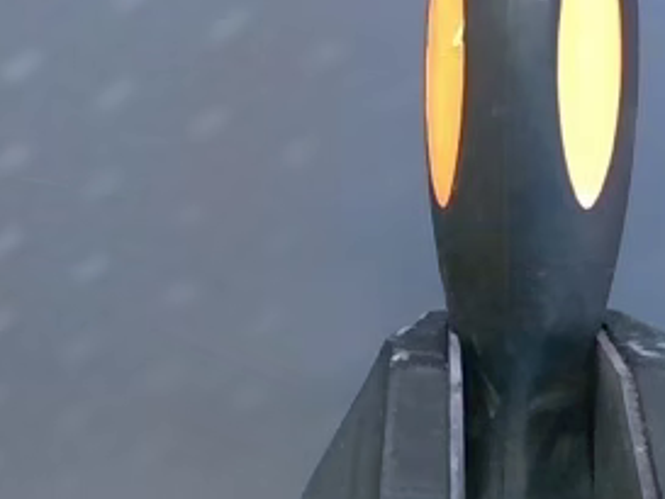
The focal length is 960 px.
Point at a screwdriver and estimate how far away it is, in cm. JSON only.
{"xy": [532, 18], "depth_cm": 10.8}
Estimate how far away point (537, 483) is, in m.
0.12
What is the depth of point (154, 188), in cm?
24.3
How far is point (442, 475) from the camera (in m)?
0.09
